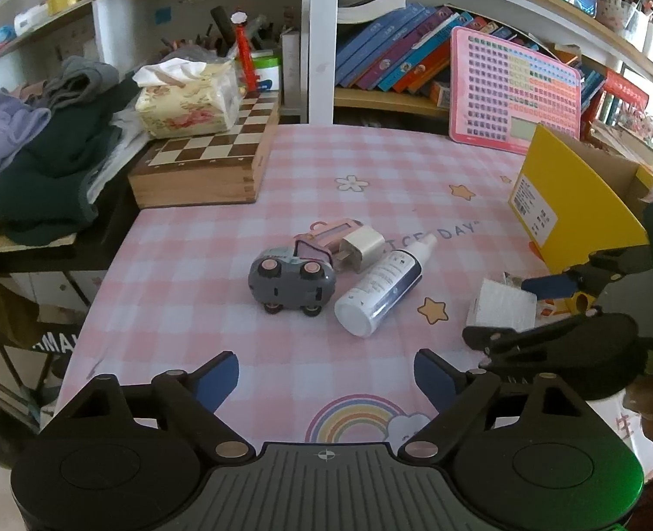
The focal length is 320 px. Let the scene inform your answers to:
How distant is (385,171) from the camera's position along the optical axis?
0.40m

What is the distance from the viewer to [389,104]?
0.51 meters

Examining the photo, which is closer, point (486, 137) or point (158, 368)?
point (158, 368)

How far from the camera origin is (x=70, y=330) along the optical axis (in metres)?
0.62

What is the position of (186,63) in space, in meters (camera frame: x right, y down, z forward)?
(-0.179, -0.260, 0.328)

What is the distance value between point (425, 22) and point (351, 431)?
24.38 inches

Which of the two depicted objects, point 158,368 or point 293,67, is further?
point 293,67

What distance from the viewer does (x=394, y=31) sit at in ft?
1.50

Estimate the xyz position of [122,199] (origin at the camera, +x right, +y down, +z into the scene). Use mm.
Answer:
(-233, -77, 314)

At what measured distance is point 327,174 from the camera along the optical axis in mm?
387

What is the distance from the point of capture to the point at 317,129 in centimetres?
48.9

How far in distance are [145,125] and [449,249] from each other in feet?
1.23

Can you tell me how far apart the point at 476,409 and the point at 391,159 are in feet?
1.32

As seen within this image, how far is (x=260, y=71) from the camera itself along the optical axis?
0.48 metres

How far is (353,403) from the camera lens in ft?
0.65

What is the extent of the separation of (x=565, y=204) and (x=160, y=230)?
1.384 feet

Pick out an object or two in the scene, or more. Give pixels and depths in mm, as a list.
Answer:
- floral tissue pack [188,99]: 308 mm
- pink toy vehicle [327,233]: 289 mm
- wooden chessboard box [206,168]: 307 mm
- small white charger plug [362,250]: 259 mm
- white spray bottle [379,293]: 220 mm
- grey toy car [290,283]: 225 mm

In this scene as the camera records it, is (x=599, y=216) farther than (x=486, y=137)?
No
